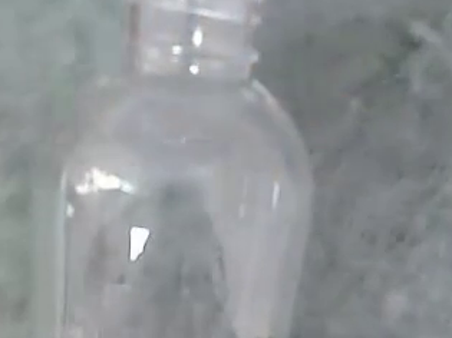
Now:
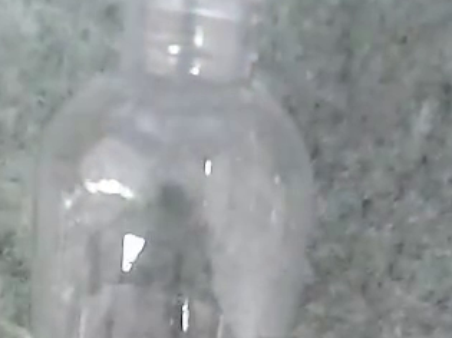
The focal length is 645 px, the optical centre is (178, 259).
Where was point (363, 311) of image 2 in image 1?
[330, 245]
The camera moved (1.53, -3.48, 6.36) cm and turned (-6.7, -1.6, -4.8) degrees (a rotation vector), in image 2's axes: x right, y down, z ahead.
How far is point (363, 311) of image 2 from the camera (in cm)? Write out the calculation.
In image 1: (330, 245)
Lens distortion: small
Corrected for the turn = (330, 245) rotated by (6.7, 1.6, 4.8) degrees = (354, 183)
Disparity in y = 183 - 311 = -128 px
Pixels from centre = 183 - 259 = -76 px
Depth = (focal length × move down - pixels from centre × move ahead) / disparity = (645 × (-3.48) - (-76) × 6.36) / (-128) = (-2244.6 - (-483.36)) / (-128) = -1761.24 / (-128) = 13.8 cm
